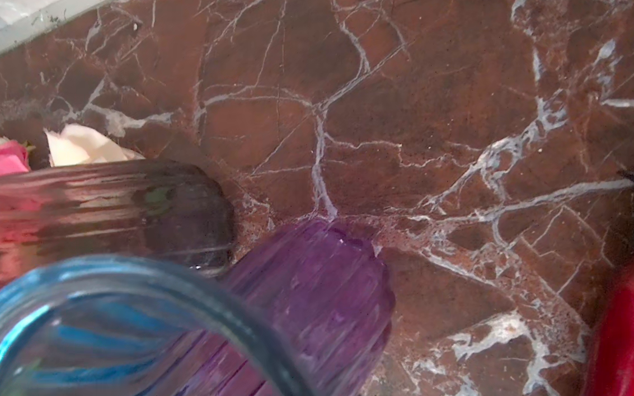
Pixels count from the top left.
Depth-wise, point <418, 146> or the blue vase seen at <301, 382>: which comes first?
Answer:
Looks like the blue vase seen at <301, 382>.
